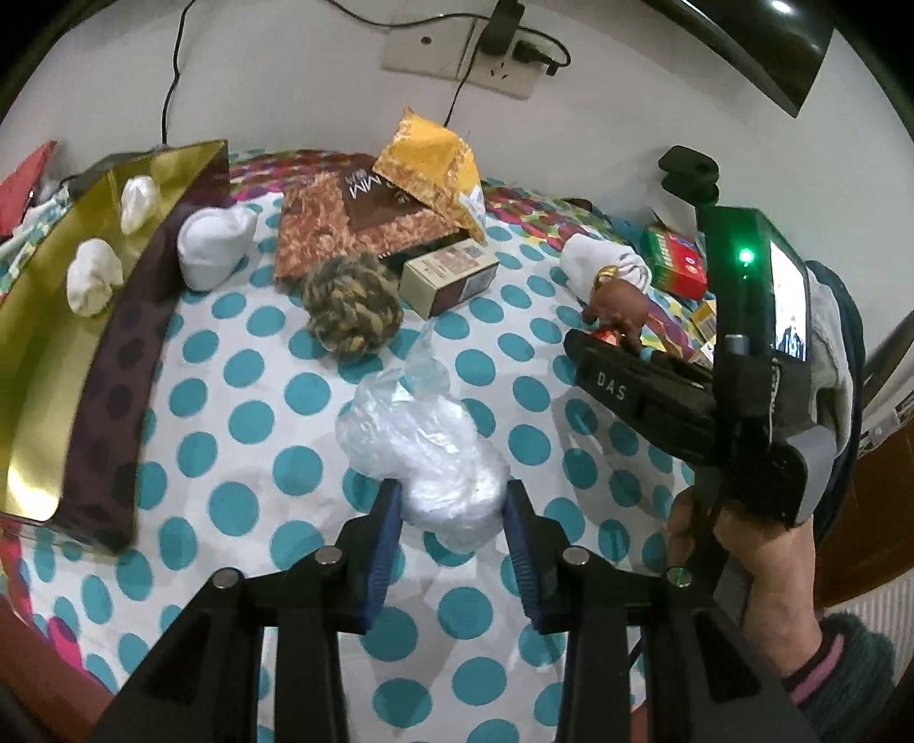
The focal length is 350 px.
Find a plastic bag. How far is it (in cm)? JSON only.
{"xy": [404, 429], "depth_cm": 12.2}
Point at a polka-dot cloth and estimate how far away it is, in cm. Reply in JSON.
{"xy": [245, 478], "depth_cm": 13.6}
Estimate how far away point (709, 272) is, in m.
0.099
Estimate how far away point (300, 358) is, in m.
0.177
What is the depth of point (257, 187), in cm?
26.2
